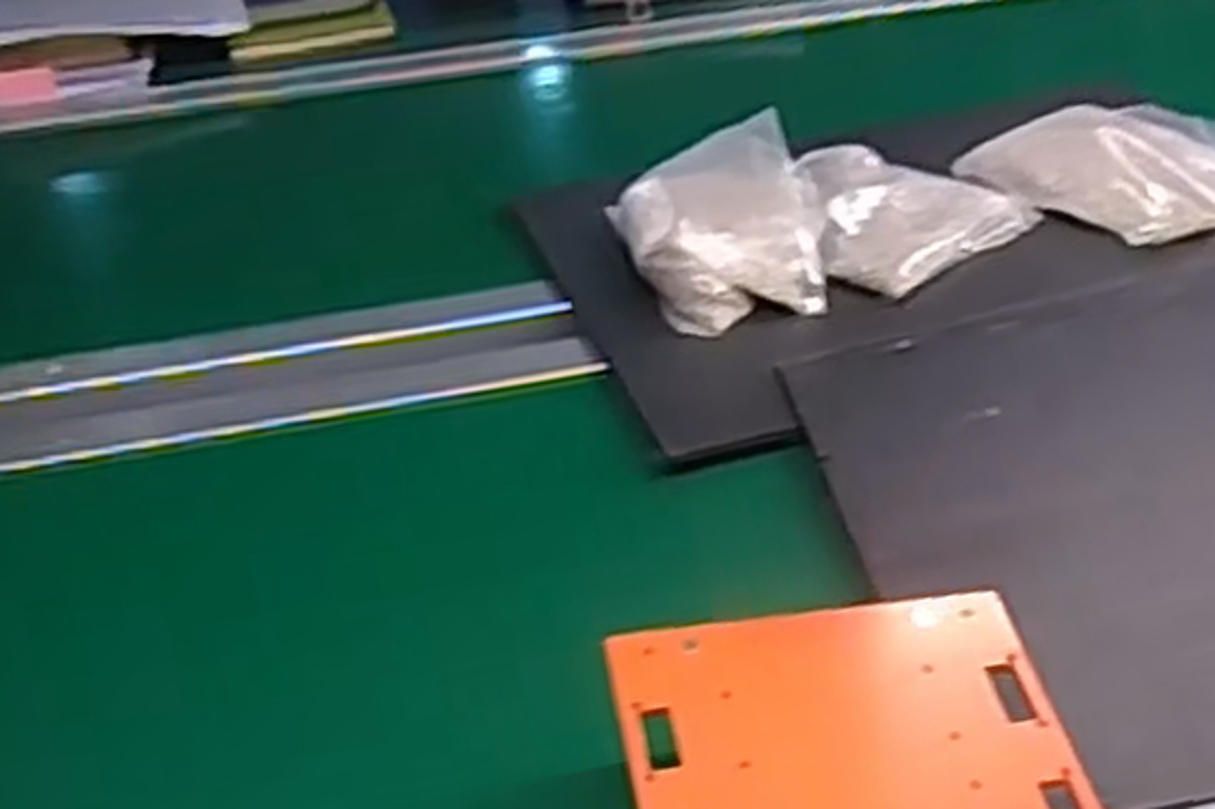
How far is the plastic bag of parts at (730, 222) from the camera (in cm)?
96.5
